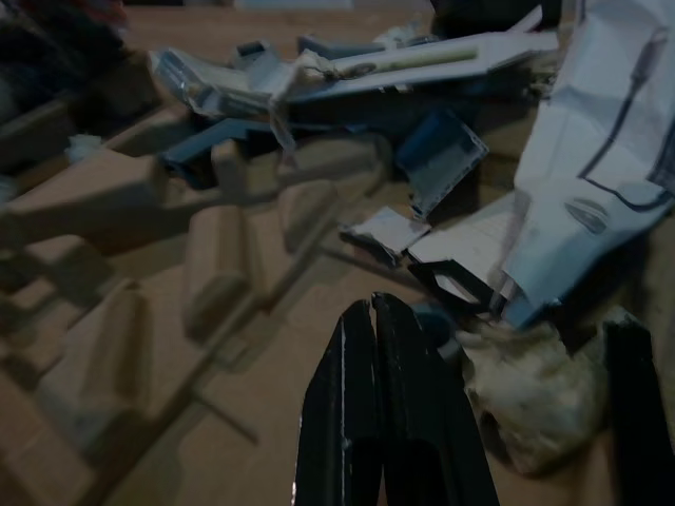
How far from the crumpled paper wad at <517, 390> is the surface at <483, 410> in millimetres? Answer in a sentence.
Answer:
My estimate is 19 mm.
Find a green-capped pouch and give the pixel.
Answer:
I can't spot any green-capped pouch.
